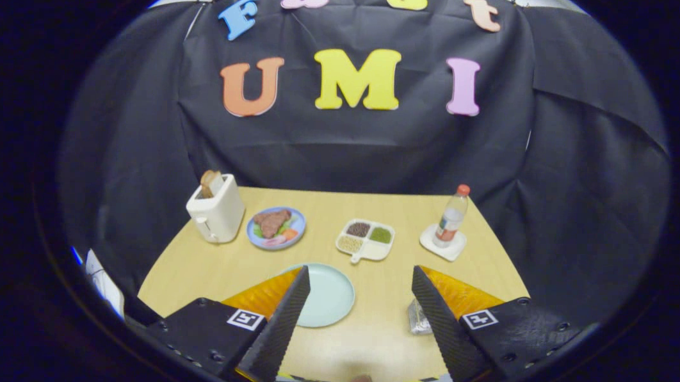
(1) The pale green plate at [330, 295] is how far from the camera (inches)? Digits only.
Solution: 17.0
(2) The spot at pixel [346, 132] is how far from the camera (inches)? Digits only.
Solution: 33.3
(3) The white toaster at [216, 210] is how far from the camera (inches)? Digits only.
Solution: 20.0
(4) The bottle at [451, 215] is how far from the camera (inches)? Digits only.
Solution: 19.0
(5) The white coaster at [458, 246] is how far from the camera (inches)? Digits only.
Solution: 20.8
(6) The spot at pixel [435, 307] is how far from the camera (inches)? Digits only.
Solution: 3.4
